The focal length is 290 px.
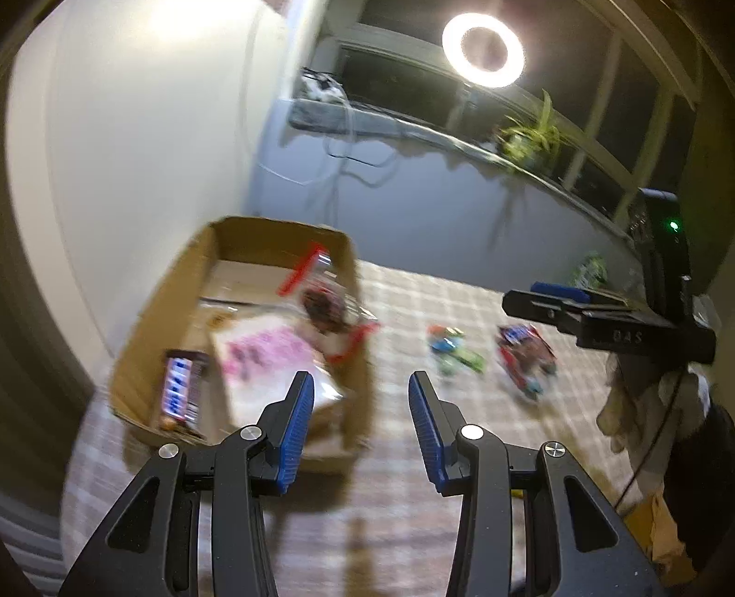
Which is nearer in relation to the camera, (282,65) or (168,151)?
(168,151)

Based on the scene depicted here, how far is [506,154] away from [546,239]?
0.336 metres

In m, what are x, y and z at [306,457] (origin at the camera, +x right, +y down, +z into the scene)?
(-0.032, 0.083, 0.131)

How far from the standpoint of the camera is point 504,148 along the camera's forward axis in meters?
0.653

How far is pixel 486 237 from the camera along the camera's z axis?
32.47 inches

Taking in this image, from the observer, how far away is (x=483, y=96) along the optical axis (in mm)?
1124

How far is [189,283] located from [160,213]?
10.5 centimetres

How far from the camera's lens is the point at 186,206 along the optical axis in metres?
0.320

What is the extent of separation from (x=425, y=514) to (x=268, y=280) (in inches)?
11.45

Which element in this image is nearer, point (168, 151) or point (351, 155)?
point (168, 151)

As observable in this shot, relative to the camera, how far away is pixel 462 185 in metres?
0.722

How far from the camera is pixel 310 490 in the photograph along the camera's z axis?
0.166 meters

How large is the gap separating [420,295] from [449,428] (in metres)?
0.312

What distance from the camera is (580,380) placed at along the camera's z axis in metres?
0.337

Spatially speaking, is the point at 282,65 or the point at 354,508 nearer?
the point at 354,508

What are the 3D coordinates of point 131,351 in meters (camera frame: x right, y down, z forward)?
(-0.165, 0.036, 0.147)

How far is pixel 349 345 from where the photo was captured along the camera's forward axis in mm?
218

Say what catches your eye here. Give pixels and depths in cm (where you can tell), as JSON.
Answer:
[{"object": "ring light", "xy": [483, 48]}, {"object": "chocolate bar", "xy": [182, 387], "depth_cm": 17.0}, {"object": "pink-printed bread packet", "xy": [270, 364], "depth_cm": 19.8}, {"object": "cardboard box", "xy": [357, 391], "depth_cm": 19.5}]
